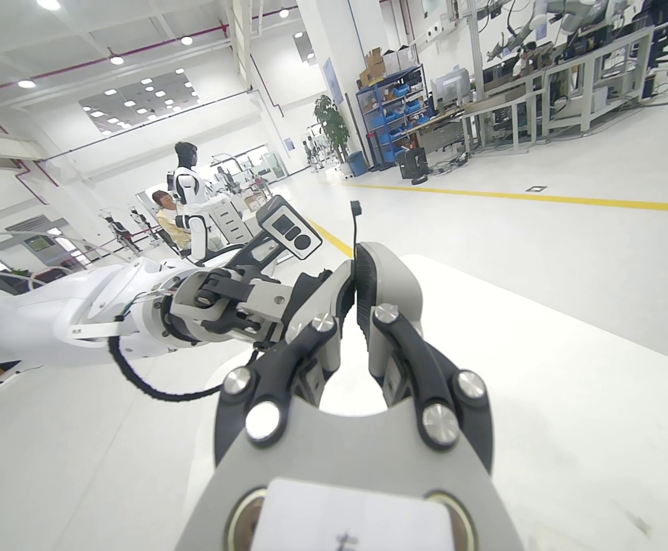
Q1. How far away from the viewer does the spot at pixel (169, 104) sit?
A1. 5.384 m from the camera.

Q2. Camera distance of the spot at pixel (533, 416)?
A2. Its depth is about 0.267 m.

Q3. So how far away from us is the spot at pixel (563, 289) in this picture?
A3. Somewhere near 1.163 m.

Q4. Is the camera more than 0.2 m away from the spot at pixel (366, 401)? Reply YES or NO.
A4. YES.

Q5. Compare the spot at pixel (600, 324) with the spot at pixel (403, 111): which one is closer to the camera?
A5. The spot at pixel (600, 324) is in front.

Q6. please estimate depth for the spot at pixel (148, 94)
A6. The camera is 5.186 m from the spot at pixel (148, 94).

